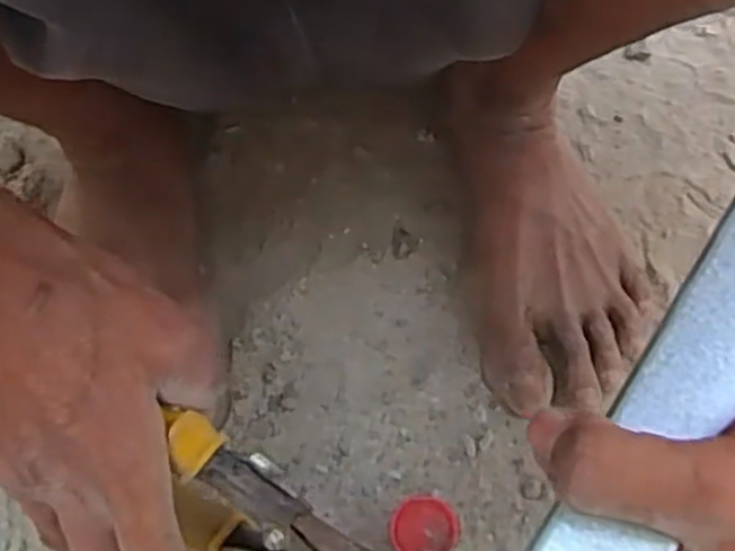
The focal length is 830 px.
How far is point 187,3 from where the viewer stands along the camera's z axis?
30.9cm

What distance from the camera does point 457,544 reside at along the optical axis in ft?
1.283

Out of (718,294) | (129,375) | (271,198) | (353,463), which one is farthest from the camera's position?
(271,198)

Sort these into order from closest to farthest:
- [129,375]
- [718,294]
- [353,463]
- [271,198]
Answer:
[718,294] → [129,375] → [353,463] → [271,198]

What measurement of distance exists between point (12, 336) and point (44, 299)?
0.016m

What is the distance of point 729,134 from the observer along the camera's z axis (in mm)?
513

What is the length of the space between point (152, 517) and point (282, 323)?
0.181 m

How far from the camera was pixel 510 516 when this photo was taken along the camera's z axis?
0.397 meters

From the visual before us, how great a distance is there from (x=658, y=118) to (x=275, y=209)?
246mm

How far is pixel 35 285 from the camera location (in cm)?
28.3

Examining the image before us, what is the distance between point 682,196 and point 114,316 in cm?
34.6

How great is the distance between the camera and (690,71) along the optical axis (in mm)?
536

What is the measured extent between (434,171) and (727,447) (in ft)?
1.043

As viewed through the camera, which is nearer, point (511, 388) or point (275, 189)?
point (511, 388)

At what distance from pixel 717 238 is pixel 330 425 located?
0.222 m

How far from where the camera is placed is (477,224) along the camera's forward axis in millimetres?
445

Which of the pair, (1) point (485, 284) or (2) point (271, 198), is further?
(2) point (271, 198)

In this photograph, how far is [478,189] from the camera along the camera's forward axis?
44.3cm

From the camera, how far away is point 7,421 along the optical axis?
28.4 cm

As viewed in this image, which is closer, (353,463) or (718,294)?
(718,294)

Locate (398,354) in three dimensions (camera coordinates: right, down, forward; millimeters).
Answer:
(17, 42, 443)

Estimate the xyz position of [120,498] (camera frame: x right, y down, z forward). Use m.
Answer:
(-0.082, 0.074, 0.278)

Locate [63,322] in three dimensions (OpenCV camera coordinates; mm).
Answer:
(-101, 16, 283)
